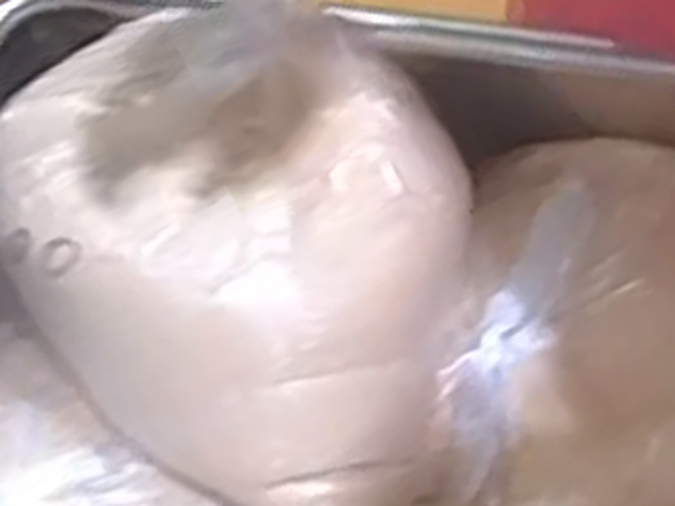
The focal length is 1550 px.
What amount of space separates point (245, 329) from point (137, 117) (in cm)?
12.2

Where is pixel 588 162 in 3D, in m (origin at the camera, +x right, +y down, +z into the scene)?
(0.137, -0.050, 0.842)

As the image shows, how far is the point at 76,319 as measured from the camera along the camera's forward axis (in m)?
0.751

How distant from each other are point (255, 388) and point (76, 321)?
0.091 meters

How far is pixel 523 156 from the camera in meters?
0.860

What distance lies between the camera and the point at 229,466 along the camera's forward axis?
0.753 meters

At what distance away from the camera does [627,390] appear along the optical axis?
822mm

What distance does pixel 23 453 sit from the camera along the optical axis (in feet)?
2.666

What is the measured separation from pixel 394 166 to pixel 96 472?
0.212 metres

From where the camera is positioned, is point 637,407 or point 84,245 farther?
point 637,407

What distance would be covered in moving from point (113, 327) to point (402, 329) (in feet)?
0.448

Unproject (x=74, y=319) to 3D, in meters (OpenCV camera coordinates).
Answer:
(-0.121, 0.030, 0.752)

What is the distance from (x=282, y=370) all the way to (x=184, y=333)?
0.048 meters

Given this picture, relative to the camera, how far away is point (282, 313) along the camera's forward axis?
0.739 metres

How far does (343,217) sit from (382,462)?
0.121 meters

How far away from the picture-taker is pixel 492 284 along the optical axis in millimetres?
838

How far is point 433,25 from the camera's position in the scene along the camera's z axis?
80.3 centimetres

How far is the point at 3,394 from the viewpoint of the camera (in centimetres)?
83.0

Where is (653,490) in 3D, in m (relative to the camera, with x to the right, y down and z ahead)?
(0.167, 0.126, 0.818)

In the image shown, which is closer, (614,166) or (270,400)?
(270,400)

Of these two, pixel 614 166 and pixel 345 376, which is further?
pixel 614 166
